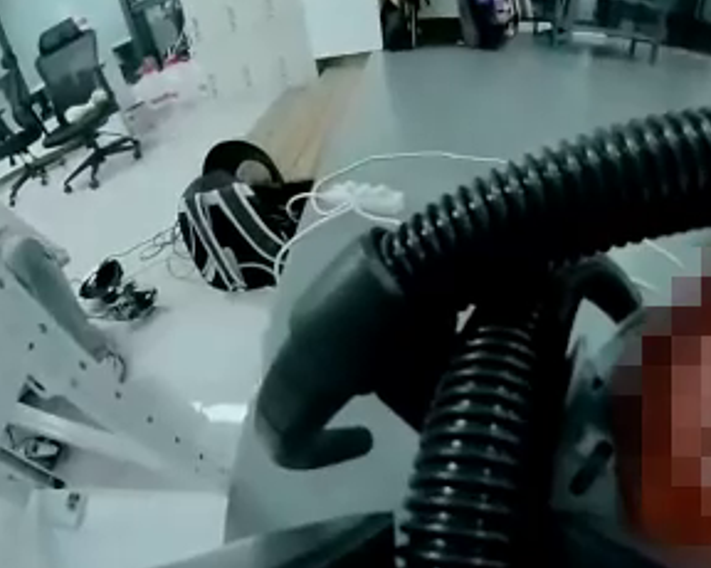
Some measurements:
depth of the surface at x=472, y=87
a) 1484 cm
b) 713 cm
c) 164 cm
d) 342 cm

c

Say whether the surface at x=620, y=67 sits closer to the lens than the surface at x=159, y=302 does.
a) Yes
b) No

b

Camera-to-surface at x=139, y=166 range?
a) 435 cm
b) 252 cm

b

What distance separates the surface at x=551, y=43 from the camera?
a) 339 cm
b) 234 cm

b

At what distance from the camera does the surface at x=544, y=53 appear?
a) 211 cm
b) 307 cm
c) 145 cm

a

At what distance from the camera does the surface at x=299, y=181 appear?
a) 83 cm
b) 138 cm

b

